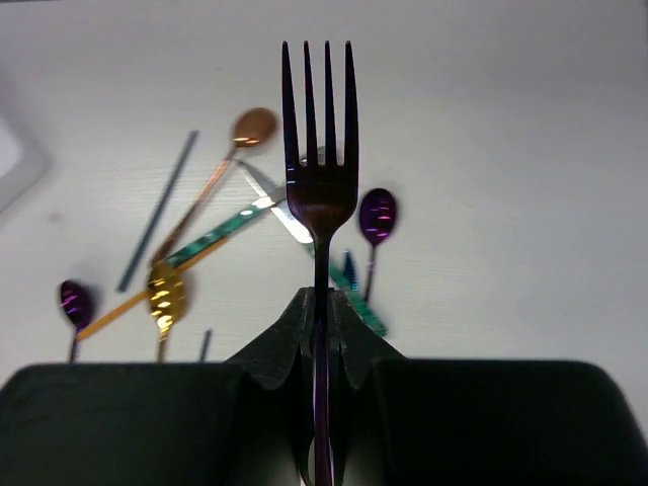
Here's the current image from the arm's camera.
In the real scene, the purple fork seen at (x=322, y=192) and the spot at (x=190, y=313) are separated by 31.7 centimetres, point to point.
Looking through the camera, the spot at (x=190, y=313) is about 40.5 centimetres away.
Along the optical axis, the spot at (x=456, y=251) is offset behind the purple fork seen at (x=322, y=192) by 25.4 centimetres.
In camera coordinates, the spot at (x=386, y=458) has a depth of 2.9 centimetres.
